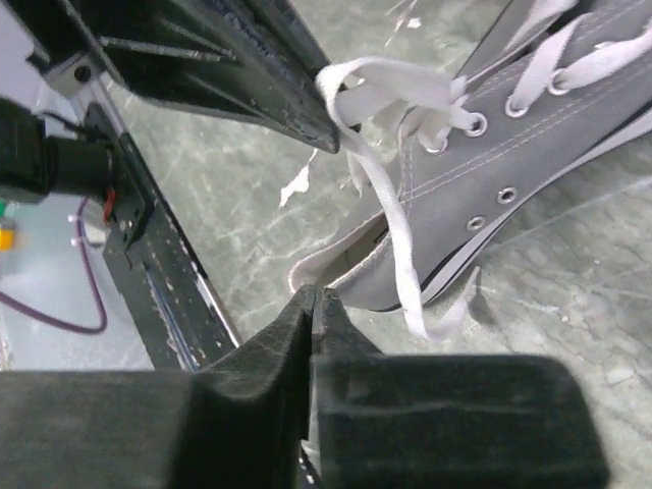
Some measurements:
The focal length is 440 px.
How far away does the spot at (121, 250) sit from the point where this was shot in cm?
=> 48.0 centimeters
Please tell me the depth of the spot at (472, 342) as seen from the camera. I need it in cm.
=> 23.0 centimeters
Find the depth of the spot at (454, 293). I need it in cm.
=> 23.7 centimeters
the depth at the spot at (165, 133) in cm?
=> 43.9 centimeters
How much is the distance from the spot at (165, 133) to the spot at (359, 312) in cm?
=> 28.5 centimeters
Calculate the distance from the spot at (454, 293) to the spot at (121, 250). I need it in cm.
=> 37.9 centimeters
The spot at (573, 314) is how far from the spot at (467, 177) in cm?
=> 8.5 centimeters
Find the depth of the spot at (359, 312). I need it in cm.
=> 27.9 centimeters
